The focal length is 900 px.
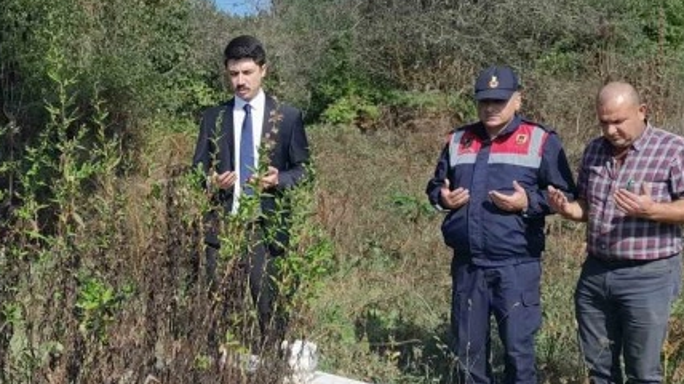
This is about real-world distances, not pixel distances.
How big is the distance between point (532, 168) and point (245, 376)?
1.98 m

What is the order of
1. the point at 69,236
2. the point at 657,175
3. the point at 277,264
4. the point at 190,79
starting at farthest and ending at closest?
the point at 190,79 > the point at 657,175 > the point at 277,264 > the point at 69,236

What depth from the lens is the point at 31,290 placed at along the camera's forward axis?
2993 mm

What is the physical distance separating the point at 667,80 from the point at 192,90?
7.14 meters

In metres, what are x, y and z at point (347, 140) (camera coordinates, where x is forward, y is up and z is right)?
(13.39, 0.76, 0.07)

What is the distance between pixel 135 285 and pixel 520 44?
13072mm

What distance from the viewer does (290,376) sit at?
11.8 ft

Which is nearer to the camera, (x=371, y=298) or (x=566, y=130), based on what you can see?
(x=371, y=298)

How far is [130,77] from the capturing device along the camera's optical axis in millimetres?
11613

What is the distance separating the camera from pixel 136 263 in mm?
3474

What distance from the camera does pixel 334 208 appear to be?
9.55 m

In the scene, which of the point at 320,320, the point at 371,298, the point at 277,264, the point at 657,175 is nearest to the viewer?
the point at 277,264

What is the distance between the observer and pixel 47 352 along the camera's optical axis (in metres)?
2.98

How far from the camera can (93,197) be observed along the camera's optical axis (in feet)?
11.1

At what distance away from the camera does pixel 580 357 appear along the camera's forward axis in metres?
5.26

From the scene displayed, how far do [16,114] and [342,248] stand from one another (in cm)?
419

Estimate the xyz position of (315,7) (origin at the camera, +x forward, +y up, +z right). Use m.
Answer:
(17.16, 3.48, -0.51)

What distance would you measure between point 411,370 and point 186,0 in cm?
1070

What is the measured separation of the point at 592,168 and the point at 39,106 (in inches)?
291

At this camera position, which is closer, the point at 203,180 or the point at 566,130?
the point at 203,180

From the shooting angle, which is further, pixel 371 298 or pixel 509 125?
pixel 371 298

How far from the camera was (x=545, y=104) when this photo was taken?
13.1 metres

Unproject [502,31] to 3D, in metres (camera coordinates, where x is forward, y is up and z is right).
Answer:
(15.61, 2.69, 2.67)
